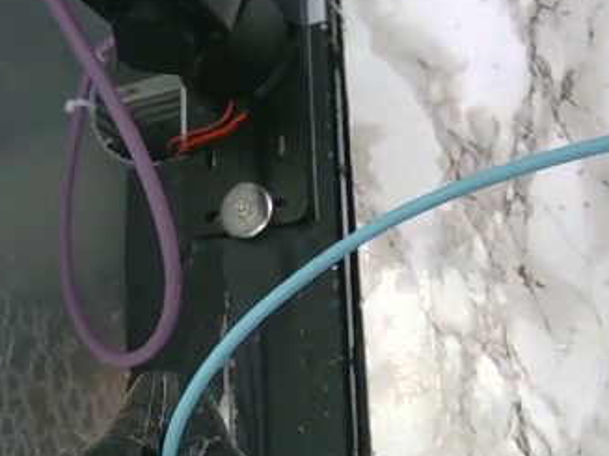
> Can you measure point (0, 270) to point (185, 339)? Answer in inches.
5.7
> In this picture, how far from the camera is point (358, 386)? Answer in inches.
13.8
> Estimate, in the real 3D scene, the distance from point (436, 127) to point (131, 376). Answer in inches.
8.1
